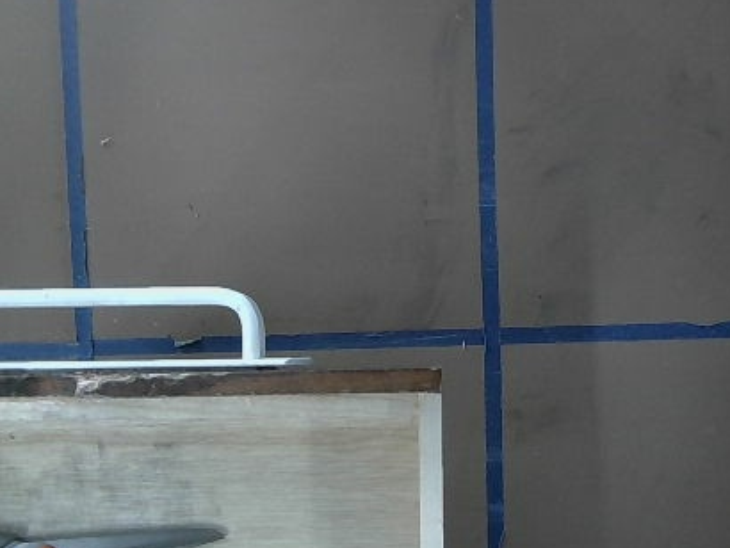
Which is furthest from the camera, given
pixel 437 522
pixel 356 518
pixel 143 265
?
pixel 143 265

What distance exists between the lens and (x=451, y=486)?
48.0 cm

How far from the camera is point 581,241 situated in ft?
1.542

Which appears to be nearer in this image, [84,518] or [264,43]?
[84,518]

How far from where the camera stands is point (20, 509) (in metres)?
0.384

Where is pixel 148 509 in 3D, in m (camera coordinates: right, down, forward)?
(-0.099, 0.108, 0.379)

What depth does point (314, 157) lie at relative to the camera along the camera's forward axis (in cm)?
48.4

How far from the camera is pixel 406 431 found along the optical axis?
371 millimetres

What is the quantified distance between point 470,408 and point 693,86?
8.75 inches

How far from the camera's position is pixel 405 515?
367mm

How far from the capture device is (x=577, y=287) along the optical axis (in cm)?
47.1

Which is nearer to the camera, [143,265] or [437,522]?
[437,522]

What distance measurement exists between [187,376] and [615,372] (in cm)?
26.3

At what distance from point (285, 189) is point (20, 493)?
21.3cm

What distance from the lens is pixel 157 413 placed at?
345mm

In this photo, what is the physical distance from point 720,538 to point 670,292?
148 millimetres

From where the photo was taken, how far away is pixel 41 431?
386 millimetres

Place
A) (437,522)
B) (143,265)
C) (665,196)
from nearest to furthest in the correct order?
(437,522)
(665,196)
(143,265)

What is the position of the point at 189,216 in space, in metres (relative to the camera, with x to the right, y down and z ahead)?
(-0.102, -0.033, 0.492)

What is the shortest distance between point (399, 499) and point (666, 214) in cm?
22.9

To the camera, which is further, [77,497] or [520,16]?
[520,16]

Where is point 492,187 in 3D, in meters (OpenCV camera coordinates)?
(0.073, -0.049, 0.474)

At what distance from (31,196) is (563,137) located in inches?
12.27
